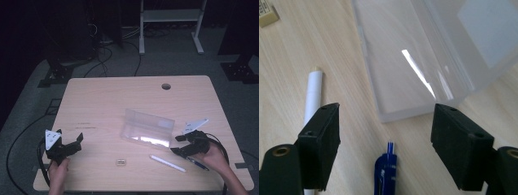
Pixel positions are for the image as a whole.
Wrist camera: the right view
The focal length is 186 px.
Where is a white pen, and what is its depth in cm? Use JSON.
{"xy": [313, 96], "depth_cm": 16.3}
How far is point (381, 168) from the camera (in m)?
0.13
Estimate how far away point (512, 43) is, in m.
0.11
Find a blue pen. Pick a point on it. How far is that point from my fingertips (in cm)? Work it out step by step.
Where the fingertips would meet: at (382, 113), depth ≈ 11.2 cm
Blue pen: at (384, 177), depth ≈ 13.1 cm
Forward = object depth − fingertip depth = 13.1 − 11.2 = 1.9 cm
Right of the fingertips ≈ 0.3 cm
Down from the fingertips ≈ 4.6 cm
Total distance = √(forward² + right² + down²) = √(1.9² + 0.3² + 4.6²) = 5.0 cm
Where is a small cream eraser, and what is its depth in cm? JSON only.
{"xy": [264, 13], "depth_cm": 21.2}
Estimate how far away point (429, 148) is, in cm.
14.5
